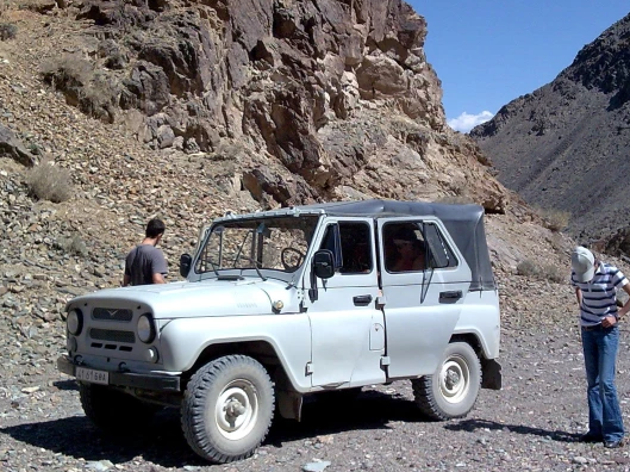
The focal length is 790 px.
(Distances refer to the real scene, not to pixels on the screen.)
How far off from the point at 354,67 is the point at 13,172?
14.5 m

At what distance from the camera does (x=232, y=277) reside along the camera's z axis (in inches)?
289

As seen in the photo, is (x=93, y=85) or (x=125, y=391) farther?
(x=93, y=85)

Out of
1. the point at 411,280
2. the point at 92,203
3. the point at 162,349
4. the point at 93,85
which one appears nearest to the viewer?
the point at 162,349

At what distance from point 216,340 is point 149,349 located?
20.1 inches

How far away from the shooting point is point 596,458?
6504mm

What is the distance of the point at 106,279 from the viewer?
12.9 meters

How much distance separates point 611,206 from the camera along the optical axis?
2821 inches

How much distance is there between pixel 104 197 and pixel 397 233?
9253 millimetres

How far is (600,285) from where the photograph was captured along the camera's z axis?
7.09m

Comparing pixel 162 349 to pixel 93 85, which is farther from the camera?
pixel 93 85

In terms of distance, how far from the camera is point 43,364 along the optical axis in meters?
9.76

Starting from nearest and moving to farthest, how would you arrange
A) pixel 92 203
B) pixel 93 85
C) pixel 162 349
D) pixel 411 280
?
1. pixel 162 349
2. pixel 411 280
3. pixel 92 203
4. pixel 93 85

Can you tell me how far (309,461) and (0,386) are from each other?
4144 millimetres

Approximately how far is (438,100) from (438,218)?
2287cm

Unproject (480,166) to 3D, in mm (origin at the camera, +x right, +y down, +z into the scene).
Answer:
(6482, -2729, 30795)

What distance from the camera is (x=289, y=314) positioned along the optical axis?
672 centimetres

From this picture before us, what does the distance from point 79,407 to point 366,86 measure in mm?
20572

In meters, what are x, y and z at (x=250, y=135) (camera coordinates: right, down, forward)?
(-1.72, -2.70, 21.14)

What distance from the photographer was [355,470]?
20.3 feet

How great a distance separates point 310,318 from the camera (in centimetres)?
682

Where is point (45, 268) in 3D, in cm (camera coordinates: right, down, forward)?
(-425, 52, 1255)

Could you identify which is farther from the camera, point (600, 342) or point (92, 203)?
point (92, 203)
